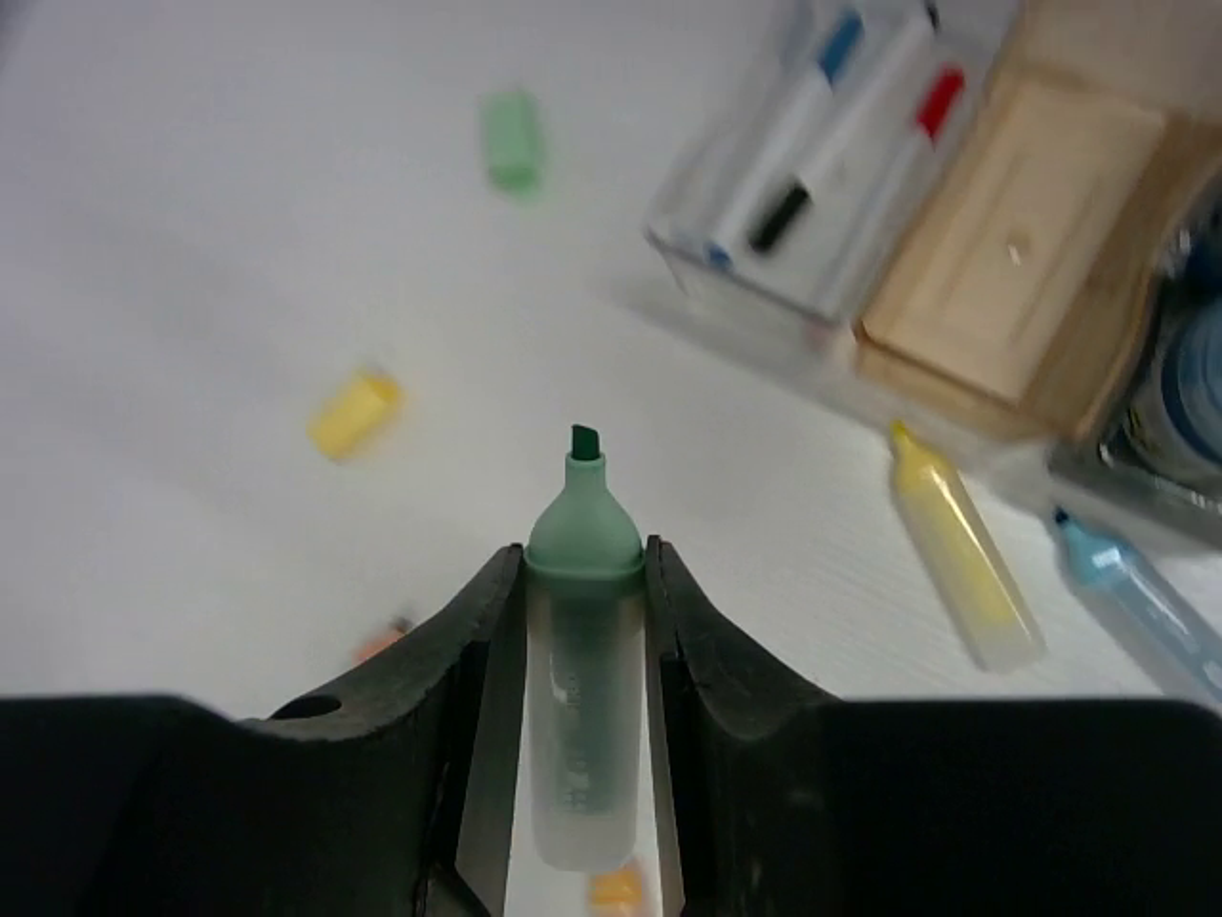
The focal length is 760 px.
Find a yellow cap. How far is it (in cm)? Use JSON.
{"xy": [354, 413], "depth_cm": 36.6}
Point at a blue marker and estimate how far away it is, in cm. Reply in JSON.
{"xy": [1142, 600], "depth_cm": 28.3}
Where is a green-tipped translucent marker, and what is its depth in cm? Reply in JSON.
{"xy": [583, 658], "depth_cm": 14.2}
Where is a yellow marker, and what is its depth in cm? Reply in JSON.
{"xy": [955, 549], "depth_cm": 30.0}
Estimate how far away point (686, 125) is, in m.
0.36
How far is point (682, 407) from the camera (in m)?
0.34
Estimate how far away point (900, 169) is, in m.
0.33
